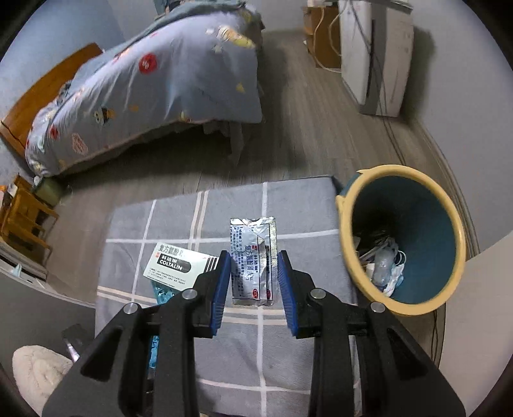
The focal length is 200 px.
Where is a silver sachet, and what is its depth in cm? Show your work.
Pixel: (253, 260)
Edge pixels: (252, 218), (253, 305)
Size in pixels = √((253 − 252)² + (305 − 218)²) = 87 px
Real size ≈ 5.7 cm
Depth = focal length × real size / size in pixels = 200 × 5.7 / 87 = 13.1 cm
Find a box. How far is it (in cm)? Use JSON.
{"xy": [178, 265], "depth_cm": 29.5}
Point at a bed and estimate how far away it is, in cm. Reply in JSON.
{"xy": [167, 83], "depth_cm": 48.7}
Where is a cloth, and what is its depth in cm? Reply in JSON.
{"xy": [308, 205], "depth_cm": 32.3}
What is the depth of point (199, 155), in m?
0.802
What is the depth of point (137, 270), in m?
0.330
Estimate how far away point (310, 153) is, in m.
0.690
